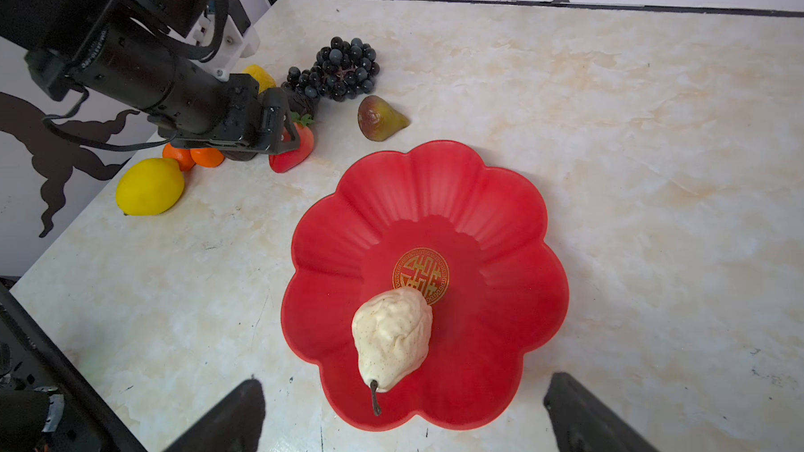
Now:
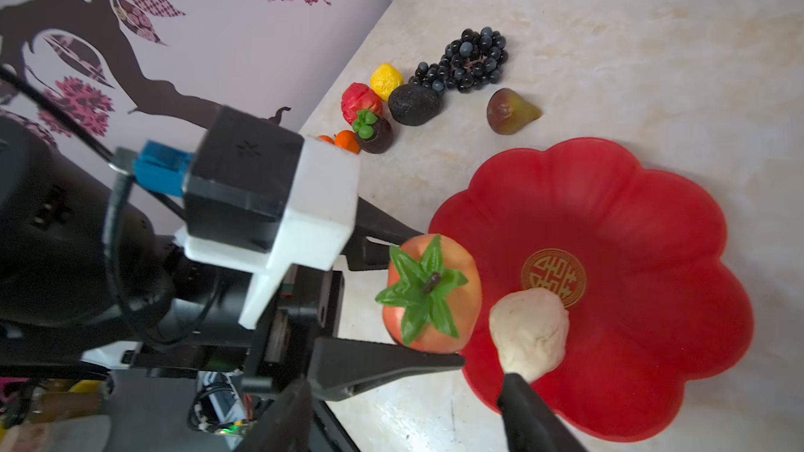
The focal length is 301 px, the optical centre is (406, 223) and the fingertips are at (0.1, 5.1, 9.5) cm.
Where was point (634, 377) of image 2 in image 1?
[487, 360]
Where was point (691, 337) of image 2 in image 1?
[527, 314]
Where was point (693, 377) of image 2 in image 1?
[528, 349]
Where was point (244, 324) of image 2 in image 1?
out of view
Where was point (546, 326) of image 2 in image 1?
[405, 323]
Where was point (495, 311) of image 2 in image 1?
[358, 314]
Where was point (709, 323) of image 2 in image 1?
[538, 298]
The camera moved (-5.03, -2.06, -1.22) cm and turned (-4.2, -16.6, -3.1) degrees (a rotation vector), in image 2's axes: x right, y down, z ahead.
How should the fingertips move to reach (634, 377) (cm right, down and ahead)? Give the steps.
Match in image 1: (487, 360)
Lens distortion: small
Corrected for the turn = (487, 360) rotated by (4.2, 16.6, 3.1) degrees = (579, 356)
Parallax in x = 579 - 634 = -55 px
Pixels from centre = 579 - 406 = 173 px
Depth = (focal length · move right - pixels from centre · move ahead) / parallax = (301 · (-5.03) - 173 · (-1.22)) / (-55) = (-1514.03 - (-211.06)) / (-55) = -1302.97 / (-55) = 23.7 cm
Right of the camera ≈ 18.1 cm
Down from the camera ≈ 11.3 cm
Offset = (right, down, depth) - fingertips = (18.1, 11.3, 23.7) - (0.1, 5.1, 9.5) = (18.0, 6.2, 14.2) cm
Is that point where the fingertips would close? no
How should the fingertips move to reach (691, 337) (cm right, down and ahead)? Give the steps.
Match in image 1: (527, 314)
Lens distortion: small
Corrected for the turn = (527, 314) rotated by (4.2, 16.6, 3.1) degrees = (635, 314)
Parallax in x = 635 - 691 = -56 px
Pixels from centre = 635 - 406 = 229 px
Depth = (focal length · move right - pixels from centre · move ahead) / parallax = (301 · (-5.03) - 229 · (-1.22)) / (-56) = (-1514.03 - (-279.38)) / (-56) = -1234.65 / (-56) = 22.0 cm
Right of the camera ≈ 20.9 cm
Down from the camera ≈ 7.8 cm
Offset = (right, down, depth) - fingertips = (20.9, 7.8, 22.0) - (0.1, 5.1, 9.5) = (20.8, 2.7, 12.5) cm
Is that point where the fingertips would close? no
